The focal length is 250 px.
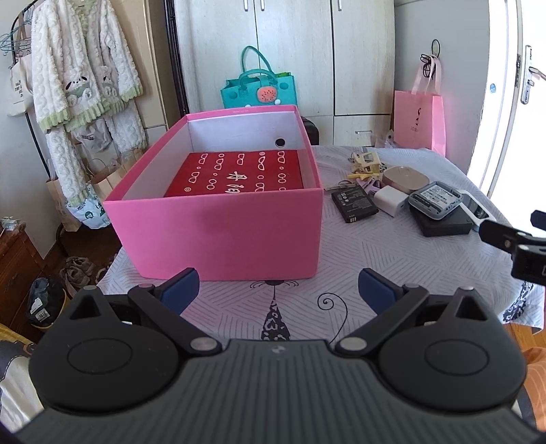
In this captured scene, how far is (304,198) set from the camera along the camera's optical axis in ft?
0.673

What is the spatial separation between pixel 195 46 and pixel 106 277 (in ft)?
3.472

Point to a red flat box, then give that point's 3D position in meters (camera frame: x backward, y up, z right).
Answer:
(235, 174), at (-0.403, 0.062, -0.064)

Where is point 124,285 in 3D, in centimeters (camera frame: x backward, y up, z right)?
(-26.4, -8.8, -18.6)

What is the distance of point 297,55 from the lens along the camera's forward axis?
1.012 metres

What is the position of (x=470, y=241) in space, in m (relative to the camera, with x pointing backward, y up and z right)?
(-0.280, -0.039, 0.273)

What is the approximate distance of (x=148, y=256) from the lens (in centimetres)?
25.1

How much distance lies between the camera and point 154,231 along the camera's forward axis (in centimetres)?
22.9

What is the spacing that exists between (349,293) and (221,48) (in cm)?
111.9

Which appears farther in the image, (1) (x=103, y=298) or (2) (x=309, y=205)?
(2) (x=309, y=205)

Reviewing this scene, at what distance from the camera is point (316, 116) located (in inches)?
47.65

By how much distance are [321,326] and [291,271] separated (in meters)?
0.066

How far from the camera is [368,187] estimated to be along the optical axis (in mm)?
383

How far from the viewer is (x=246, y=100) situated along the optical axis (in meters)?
0.942

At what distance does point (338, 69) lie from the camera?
1.071m

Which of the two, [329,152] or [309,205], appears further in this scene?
[329,152]

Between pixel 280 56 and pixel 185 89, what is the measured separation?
46.3 centimetres

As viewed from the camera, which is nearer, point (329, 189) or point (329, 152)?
point (329, 189)
